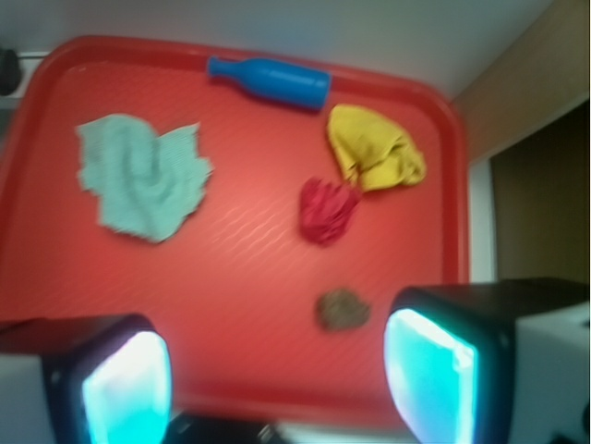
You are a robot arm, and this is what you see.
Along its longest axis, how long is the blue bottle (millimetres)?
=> Around 115 mm long.
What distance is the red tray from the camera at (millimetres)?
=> Close to 254 mm.
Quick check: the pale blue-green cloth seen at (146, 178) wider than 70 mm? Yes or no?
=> Yes.
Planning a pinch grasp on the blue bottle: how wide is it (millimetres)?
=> 34 mm wide.
